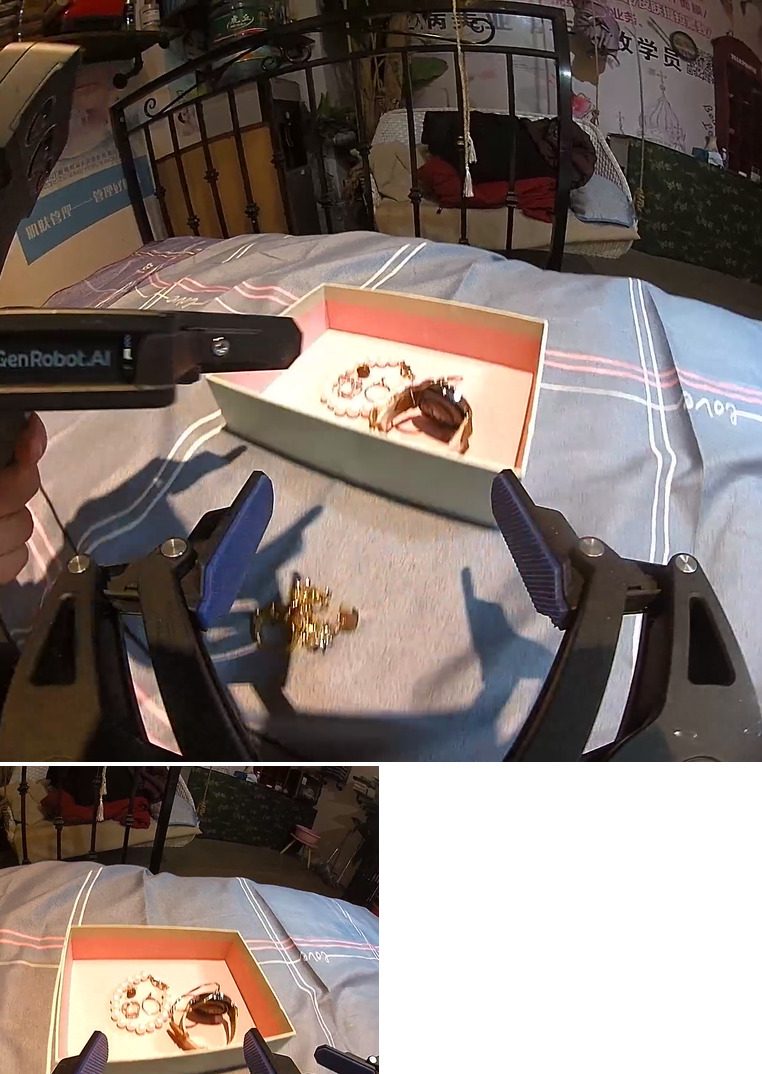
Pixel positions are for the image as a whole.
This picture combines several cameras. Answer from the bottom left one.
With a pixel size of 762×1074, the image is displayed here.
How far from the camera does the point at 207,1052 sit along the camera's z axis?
0.160m

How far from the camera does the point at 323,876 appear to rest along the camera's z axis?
2.606m

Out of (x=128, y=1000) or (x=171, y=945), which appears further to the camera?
(x=171, y=945)

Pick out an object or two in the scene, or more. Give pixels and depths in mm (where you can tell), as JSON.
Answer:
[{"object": "shallow cream box", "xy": [169, 1066], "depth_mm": 160}, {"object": "pearl bracelet", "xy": [118, 1009]}, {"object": "gold watch", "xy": [210, 1010], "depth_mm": 231}, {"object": "black iron bed rail", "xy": [161, 817], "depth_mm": 804}]

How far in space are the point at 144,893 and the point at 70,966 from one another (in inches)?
7.39

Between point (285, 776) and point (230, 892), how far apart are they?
305.5 cm

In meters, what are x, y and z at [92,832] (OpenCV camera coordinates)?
(-0.299, -0.292, 0.723)

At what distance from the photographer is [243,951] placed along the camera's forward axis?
11.26 inches

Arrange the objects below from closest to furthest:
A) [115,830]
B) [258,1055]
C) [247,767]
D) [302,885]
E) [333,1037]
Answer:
[258,1055], [333,1037], [115,830], [302,885], [247,767]

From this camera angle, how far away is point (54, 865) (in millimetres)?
399

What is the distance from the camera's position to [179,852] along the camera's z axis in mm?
1970

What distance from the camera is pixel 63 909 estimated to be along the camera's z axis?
319 millimetres

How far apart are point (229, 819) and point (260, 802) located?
0.436 m

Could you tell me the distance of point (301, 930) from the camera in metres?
0.427

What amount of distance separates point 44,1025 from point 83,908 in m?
0.188

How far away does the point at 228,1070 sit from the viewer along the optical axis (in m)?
0.194

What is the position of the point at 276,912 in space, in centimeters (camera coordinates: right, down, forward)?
(16.4, -1.8, 45.2)

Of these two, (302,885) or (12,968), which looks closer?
(12,968)
